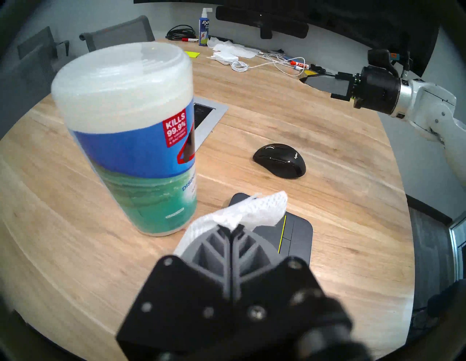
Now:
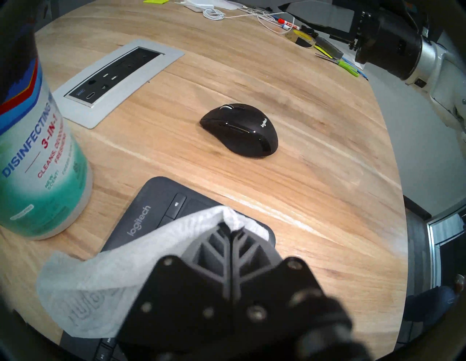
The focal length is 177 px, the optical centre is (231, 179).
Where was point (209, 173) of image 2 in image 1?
[263, 190]
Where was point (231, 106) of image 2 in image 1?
[273, 146]
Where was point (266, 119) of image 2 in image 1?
[296, 152]
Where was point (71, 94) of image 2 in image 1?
hidden
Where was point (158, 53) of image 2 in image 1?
[211, 108]
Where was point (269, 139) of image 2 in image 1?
[300, 166]
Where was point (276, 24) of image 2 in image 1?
[289, 66]
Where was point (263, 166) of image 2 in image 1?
[298, 184]
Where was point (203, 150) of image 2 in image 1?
[257, 176]
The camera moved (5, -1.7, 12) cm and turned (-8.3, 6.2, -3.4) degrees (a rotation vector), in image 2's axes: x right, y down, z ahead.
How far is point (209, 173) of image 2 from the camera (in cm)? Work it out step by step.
Match in image 1: (263, 190)
Lens distortion: small
With the camera's turn undone = (263, 190) rotated by (8.3, -6.2, 3.4) degrees = (244, 166)
Parallax in x = 244 - 209 = 35 px
Pixels from centre = 244 - 231 = 13 px
Depth = (focal length * move right - pixels from centre * move ahead) / parallax = (177 * 5 - 13 * 12) / 35 = (885 - 156) / 35 = 729 / 35 = 20.8 cm
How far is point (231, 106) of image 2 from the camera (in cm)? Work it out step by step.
Match in image 1: (273, 146)
Lens distortion: small
With the camera's turn undone = (273, 146) rotated by (8.3, -6.2, 3.4) degrees = (257, 122)
Parallax in x = 257 - 231 = 26 px
Pixels from centre = 257 - 231 = 26 px
Depth = (focal length * move right - pixels from centre * move ahead) / parallax = (177 * 5 - 26 * 12) / 26 = (885 - 312) / 26 = 573 / 26 = 22.0 cm
